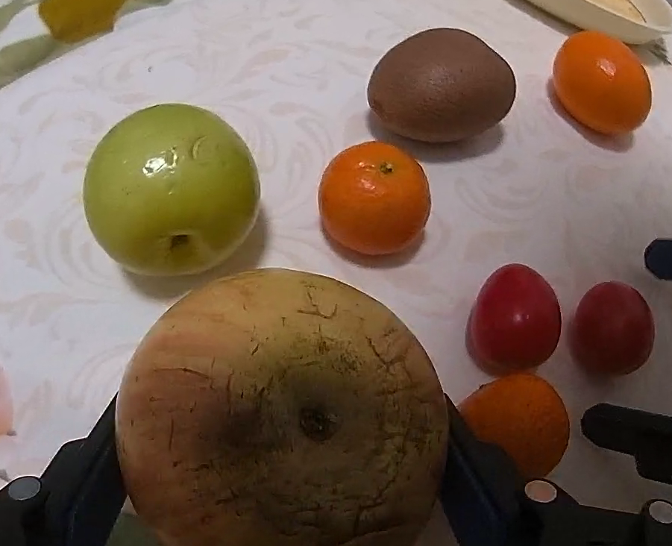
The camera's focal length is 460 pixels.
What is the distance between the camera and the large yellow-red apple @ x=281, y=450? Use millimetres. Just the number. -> 70
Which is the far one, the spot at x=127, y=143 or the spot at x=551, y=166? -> spot at x=551, y=166
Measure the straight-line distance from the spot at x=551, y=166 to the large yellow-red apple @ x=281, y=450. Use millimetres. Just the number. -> 181
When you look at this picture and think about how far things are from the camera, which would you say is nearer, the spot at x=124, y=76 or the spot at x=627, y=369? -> spot at x=627, y=369
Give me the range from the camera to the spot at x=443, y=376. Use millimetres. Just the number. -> 141
